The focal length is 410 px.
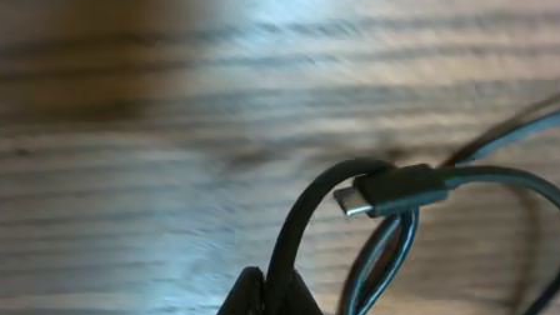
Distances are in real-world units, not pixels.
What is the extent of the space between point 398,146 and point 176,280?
0.081m

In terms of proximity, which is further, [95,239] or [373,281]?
[373,281]

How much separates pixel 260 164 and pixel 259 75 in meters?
0.026

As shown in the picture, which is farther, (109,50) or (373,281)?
(373,281)

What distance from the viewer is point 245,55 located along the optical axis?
10.8cm

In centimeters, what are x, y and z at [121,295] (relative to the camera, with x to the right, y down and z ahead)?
(-4.9, 4.3, 12.6)

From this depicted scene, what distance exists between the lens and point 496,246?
0.508ft

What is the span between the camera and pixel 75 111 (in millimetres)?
103

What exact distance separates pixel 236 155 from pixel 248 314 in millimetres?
55

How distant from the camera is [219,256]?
0.422 feet

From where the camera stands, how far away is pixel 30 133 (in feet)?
0.336

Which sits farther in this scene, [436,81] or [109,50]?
[436,81]

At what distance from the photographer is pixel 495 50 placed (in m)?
0.124

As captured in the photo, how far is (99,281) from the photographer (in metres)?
0.122

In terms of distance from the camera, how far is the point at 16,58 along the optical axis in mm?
96

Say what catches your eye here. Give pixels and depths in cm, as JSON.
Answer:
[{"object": "plug", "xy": [390, 190], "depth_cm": 10.8}]

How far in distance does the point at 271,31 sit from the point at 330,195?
0.177 feet

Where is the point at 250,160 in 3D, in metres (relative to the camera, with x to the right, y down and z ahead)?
(-0.009, 0.001, 0.119)
